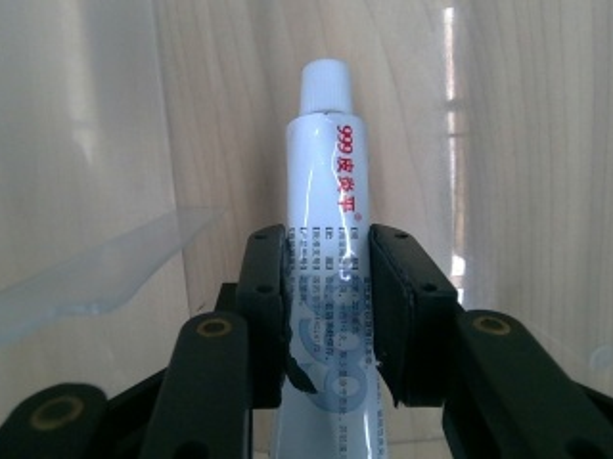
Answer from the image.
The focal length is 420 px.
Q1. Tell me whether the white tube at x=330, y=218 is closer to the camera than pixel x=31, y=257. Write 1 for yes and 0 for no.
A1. 1

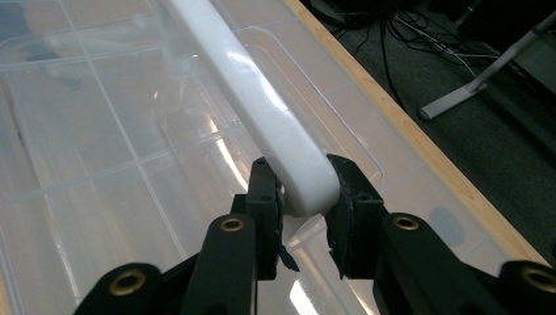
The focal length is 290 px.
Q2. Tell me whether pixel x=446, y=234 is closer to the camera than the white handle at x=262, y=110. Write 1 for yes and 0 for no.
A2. 0

